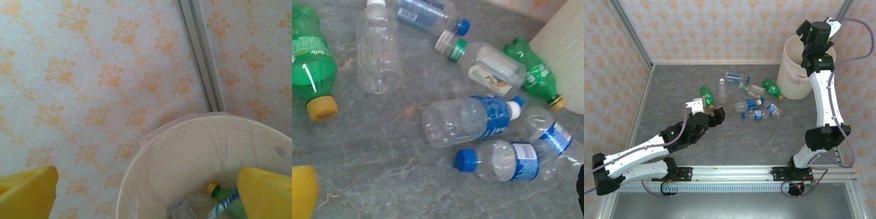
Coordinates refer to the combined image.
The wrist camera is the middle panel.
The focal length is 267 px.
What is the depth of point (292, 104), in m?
0.319
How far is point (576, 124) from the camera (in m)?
0.561
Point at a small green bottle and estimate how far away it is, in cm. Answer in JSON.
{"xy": [533, 76], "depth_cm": 50.7}
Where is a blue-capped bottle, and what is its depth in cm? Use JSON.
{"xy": [506, 161], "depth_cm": 35.5}
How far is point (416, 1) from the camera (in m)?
0.452
